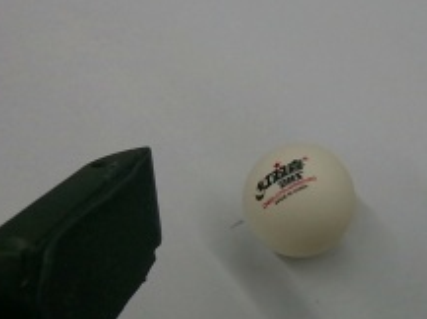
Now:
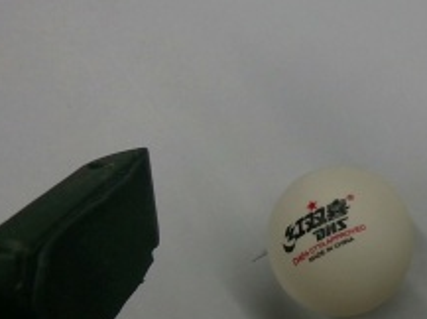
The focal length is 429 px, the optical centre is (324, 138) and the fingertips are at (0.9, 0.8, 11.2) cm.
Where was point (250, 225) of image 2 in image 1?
[229, 201]
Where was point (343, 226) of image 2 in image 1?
[300, 177]
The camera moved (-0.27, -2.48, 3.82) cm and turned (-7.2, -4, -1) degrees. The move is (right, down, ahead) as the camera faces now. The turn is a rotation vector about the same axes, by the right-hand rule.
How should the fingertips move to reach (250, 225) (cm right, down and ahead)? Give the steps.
In image 1: (229, 201)
Lens distortion: small
With the camera's turn undone = (229, 201) rotated by (7.2, 4, 1) degrees = (260, 145)
Parallax in y = 145 − 225 = -80 px
Pixels from centre = 145 − 138 = 7 px
Depth = (focal length × move down − pixels from centre × move ahead) ÷ parallax = (429 × (-2.48) − 7 × 3.82) ÷ (-80) = (-1063.92 − 26.74) ÷ (-80) = -1090.66 ÷ (-80) = 13.6 cm
Right of the camera = (x − centre x) × depth ÷ focal length = (250 − 324) × 13.6 ÷ 429 = -2.3 cm
Down from the camera = (y − centre y) × depth ÷ focal length = (225 − 138) × 13.6 ÷ 429 = 2.8 cm
From the fingertips = (right, down, depth) − fingertips = (-2.3, 2.8, 13.6) − (0.9, 0.8, 11.2) = (-3.2, 2.0, 2.4) cm
Would the fingertips close on that exact spot? no
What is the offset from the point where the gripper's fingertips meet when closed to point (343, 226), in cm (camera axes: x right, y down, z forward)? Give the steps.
In image 1: (300, 177)
Lens distortion: small
With the camera's turn undone = (300, 177) rotated by (7.2, 4, 1) degrees = (330, 123)
Parallax in y = 123 − 226 = -103 px
Pixels from centre = 123 − 138 = -15 px
Depth = (focal length × move down − pixels from centre × move ahead) ÷ parallax = (429 × (-2.48) − (-15) × 3.82) ÷ (-103) = (-1063.92 − (-57.3)) ÷ (-103) = -1006.62 ÷ (-103) = 9.8 cm
Right of the camera = (x − centre x) × depth ÷ focal length = (343 − 324) × 9.8 ÷ 429 = 0.4 cm
Down from the camera = (y − centre y) × depth ÷ focal length = (226 − 138) × 9.8 ÷ 429 = 2.0 cm
From the fingertips = (right, down, depth) − fingertips = (0.4, 2.0, 9.8) − (0.9, 0.8, 11.2) = (-0.5, 1.2, -1.4) cm
Would the fingertips close on that exact spot? yes
